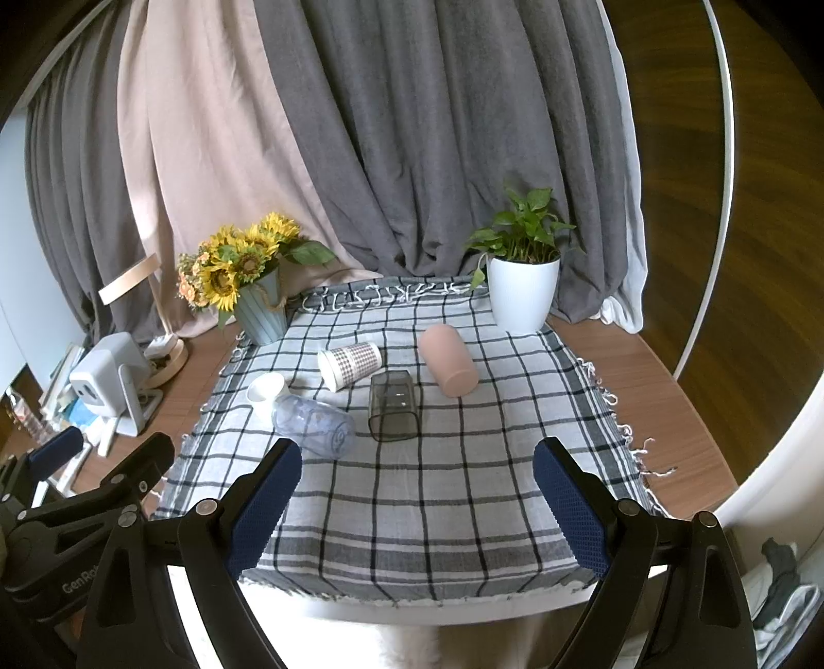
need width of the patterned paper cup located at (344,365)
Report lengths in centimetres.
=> 5.9 centimetres.
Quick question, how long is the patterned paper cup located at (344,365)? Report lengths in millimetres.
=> 104 millimetres.
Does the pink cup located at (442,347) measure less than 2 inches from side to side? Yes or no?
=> No.
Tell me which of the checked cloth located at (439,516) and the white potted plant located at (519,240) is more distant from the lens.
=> The white potted plant.
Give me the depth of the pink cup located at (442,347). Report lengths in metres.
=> 0.489 metres.
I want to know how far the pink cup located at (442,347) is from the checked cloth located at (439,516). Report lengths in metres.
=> 0.253 metres.
